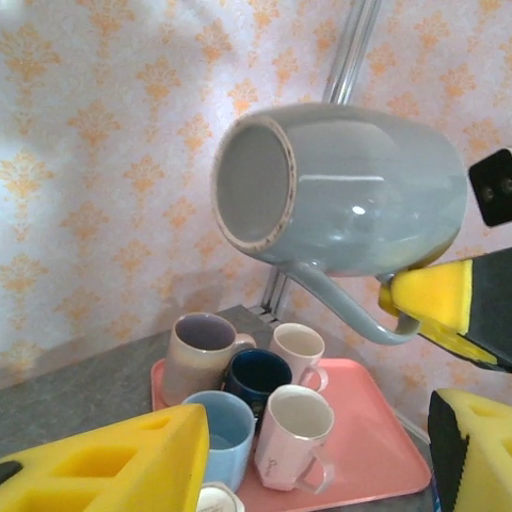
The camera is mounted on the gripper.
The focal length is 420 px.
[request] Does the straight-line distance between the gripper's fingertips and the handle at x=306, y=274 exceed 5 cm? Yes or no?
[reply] yes
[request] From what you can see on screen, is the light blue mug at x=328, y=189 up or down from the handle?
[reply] up
